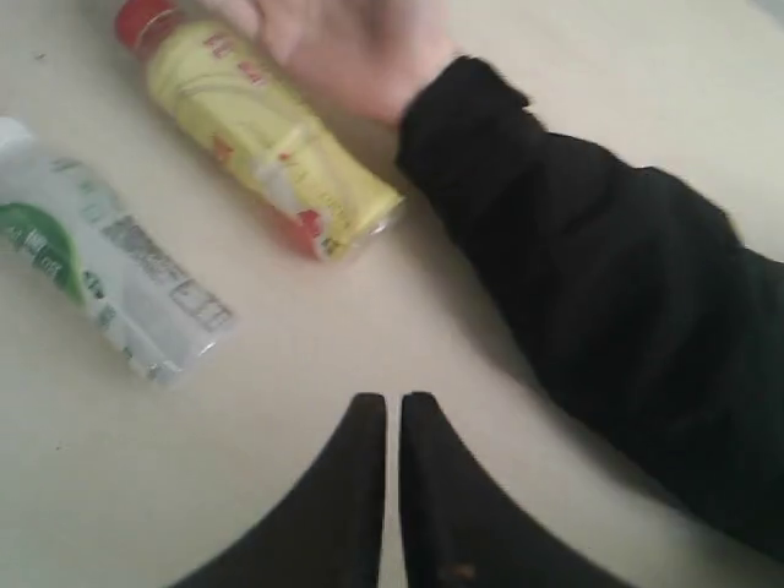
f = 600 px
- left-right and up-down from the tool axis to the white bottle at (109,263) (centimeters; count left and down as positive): (+14.7, +3.5)
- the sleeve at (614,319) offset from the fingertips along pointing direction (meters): 0.196
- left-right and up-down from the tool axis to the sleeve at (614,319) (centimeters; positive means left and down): (-12.2, +6.6)
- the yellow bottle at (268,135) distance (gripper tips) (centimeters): 26.3
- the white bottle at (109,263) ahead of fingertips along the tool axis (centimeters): 20.2
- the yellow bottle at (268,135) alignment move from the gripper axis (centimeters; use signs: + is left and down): (+6.8, -2.5)
